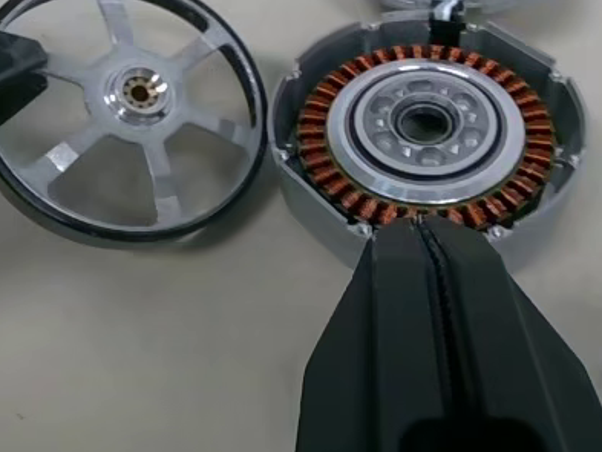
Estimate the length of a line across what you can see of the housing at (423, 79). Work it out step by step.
Real size ≈ 8.8 cm
Edges: (284, 78), (572, 81)
Size in the image = √((572 − 284)² + (81 − 78)²) = 288 px
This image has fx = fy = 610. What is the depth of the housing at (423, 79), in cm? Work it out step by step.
Depth = focal length × real size / size in the image = 610 × 8.8 / 288 = 18.6 cm
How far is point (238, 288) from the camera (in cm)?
17.3
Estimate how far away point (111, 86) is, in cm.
18.8
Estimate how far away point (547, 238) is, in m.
0.179
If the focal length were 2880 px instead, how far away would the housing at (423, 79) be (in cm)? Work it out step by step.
Depth = focal length × real size / size in the image = 2880 × 8.8 / 288 = 88.0 cm
